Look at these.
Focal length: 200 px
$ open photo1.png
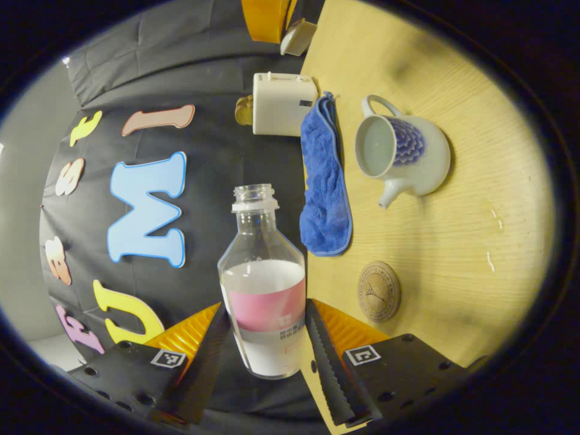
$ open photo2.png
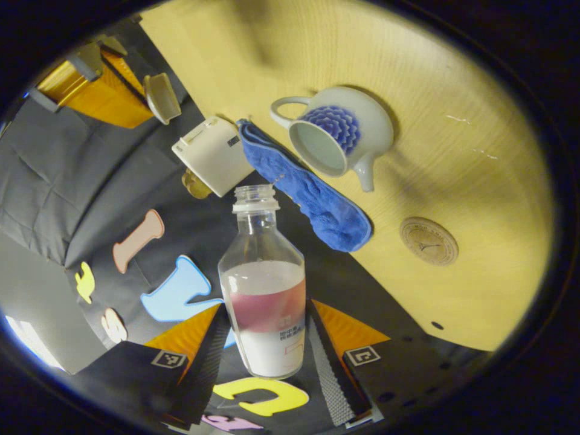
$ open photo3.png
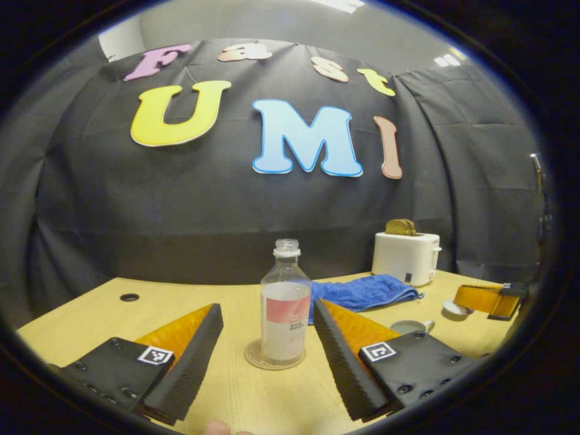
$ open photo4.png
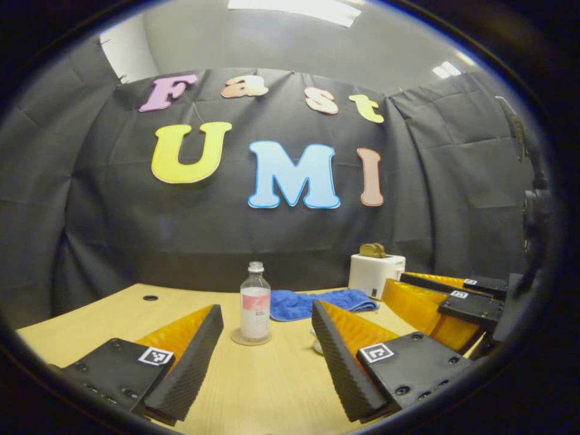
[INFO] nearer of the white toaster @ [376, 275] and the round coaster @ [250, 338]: The round coaster
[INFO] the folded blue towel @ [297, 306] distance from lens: 55 centimetres
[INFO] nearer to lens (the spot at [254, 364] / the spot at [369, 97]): The spot at [254, 364]
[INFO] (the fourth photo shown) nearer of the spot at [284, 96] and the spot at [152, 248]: The spot at [152, 248]
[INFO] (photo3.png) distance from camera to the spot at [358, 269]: 65 centimetres
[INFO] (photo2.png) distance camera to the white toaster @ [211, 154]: 41 centimetres
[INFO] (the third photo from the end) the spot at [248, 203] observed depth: 12 centimetres
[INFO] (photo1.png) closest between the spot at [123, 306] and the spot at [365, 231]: The spot at [365, 231]
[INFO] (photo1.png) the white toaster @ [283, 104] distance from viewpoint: 40 centimetres
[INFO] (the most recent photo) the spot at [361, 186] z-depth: 85 centimetres
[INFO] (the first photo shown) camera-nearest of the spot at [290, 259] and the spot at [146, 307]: The spot at [290, 259]
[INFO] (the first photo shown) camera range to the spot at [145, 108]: 51 centimetres
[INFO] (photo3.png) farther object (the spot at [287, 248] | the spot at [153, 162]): The spot at [153, 162]
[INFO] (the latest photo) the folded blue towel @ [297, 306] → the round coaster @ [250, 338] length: 23 centimetres
